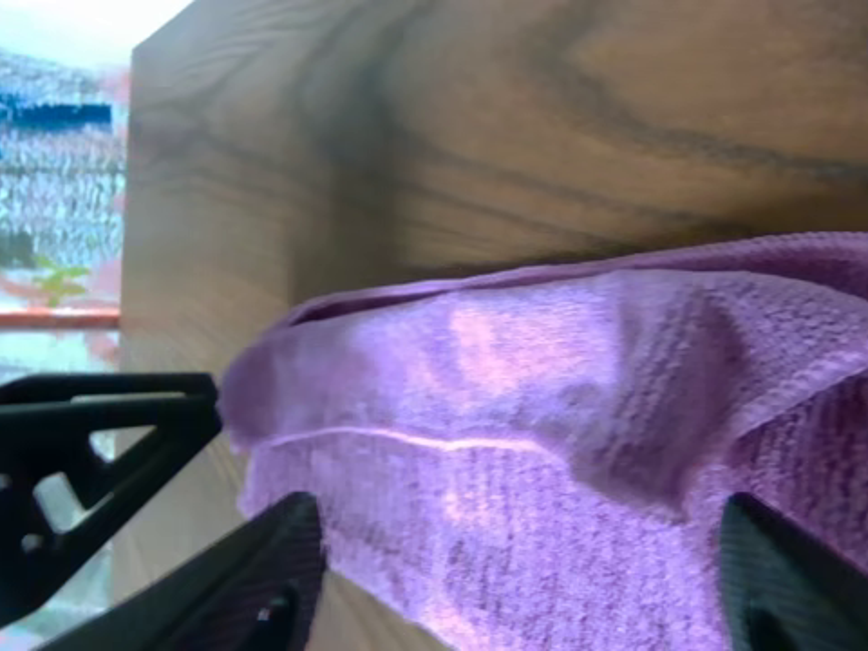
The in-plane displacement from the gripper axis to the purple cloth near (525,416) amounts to 0.3 cm to the right and 2.0 cm down.
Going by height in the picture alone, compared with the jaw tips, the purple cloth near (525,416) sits higher.
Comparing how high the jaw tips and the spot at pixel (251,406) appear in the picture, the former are lower.
